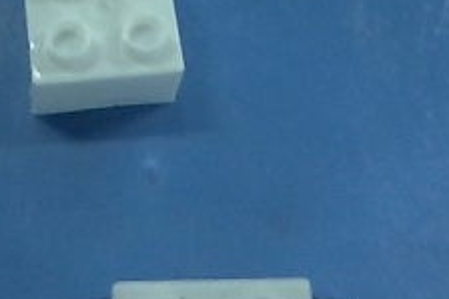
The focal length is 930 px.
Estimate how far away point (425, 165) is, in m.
0.213
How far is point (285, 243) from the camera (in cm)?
20.2
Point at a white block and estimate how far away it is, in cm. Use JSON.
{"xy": [105, 45], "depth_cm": 19.6}
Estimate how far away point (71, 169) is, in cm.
20.4
